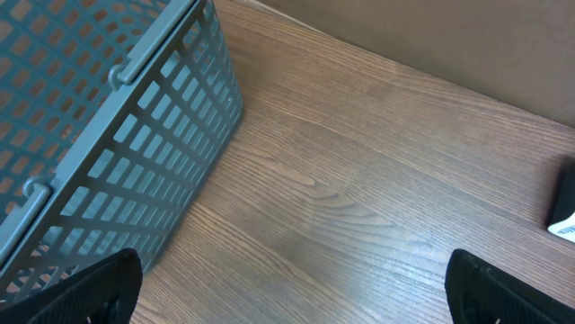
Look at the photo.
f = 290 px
Which side would I find the basket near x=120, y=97 on relative to my fingers, left or right?
left
how far till the fingertips are even with the basket
Measure in m. Leave out the unit.
0.148
In the tool frame, where vertically is the basket compared with the gripper's line of pointing? Measure in m. Leave out the unit. Use signs: + is up.
+0.020
